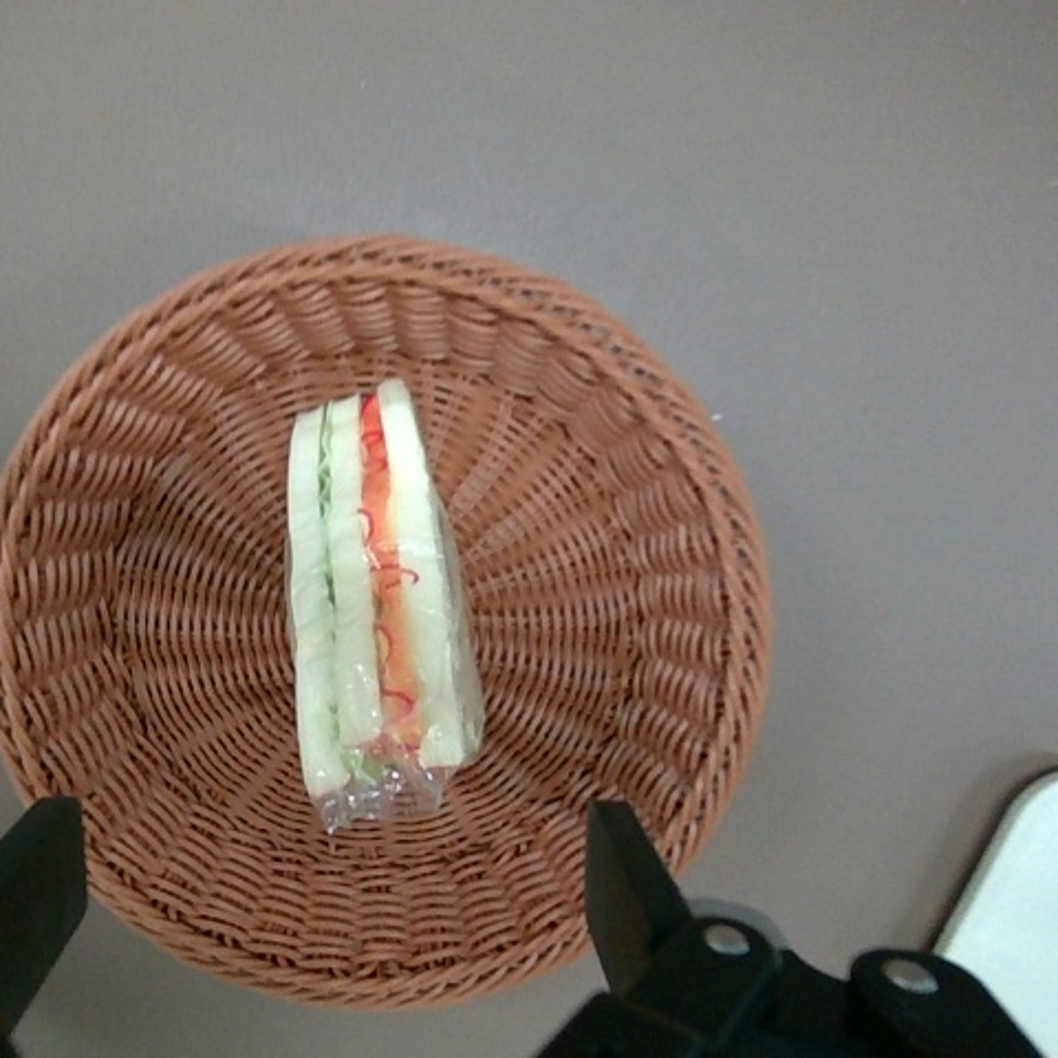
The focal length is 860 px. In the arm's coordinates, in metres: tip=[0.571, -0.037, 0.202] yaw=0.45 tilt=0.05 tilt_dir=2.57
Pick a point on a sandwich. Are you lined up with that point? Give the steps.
Sandwich: pixel (380, 607)
Spot straight below the gripper: (368, 683)
Gap right in the picture ≈ 0.002 m
Gap up in the picture ≈ 0.019 m
Picture right, in the arm's axes = (cos(yaw), sin(yaw)) = (cos(0.45), sin(0.45)) = (0.900, 0.435)
Picture up, in the arm's axes = (-sin(yaw), cos(yaw)) = (-0.435, 0.900)
Move = gap right · picture right + gap up · picture up = 0.002 · (0.900, 0.435) + 0.019 · (-0.435, 0.900) = (-0.006, 0.018) m
Target = tip + move = (0.571, -0.037) + (-0.006, 0.018) = (0.565, -0.019) m
Length of the move = √((-0.006)² + 0.018²) = 0.019 m
Lined up (within 0.02 m)? 0.019 < 0.02, so yes
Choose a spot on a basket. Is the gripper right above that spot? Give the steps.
Basket: pixel (137, 664)
Spot straight below the gripper: (368, 683)
Gap right in the picture ≈ -0.105 m
Gap up in the picture ≈ -0.024 m, after correcting for the viewing angle (in raw pixels, the point is above the landing spot)
Picture right, in the arm's axes = (cos(yaw), sin(yaw)) = (cos(0.45), sin(0.45)) = (0.900, 0.435)
Picture up, in the arm's axes = (-sin(yaw), cos(yaw)) = (-0.435, 0.900)
Move = gap right · picture right + gap up · picture up = -0.105 · (0.900, 0.435) + (-0.024) · (-0.435, 0.900) = (-0.084, -0.067) m
Target = tip + move = (0.571, -0.037) + (-0.084, -0.067) = (0.487, -0.104) m
Length of the move = √((-0.084)² + (-0.067)²) = 0.107 m
Lined up (within 0.02 m)? 0.107 ≥ 0.02, so no
